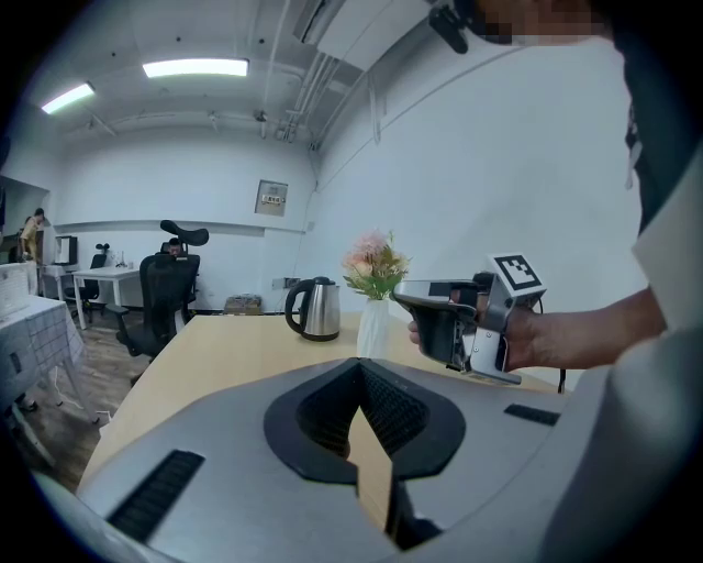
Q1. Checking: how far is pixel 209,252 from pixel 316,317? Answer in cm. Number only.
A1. 257.6

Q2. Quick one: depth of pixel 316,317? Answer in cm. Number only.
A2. 56.4

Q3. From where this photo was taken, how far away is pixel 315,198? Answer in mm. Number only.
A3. 2471

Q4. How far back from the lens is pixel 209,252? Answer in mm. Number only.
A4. 2017

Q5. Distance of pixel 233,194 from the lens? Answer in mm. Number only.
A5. 2000

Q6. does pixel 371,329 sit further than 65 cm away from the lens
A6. No.

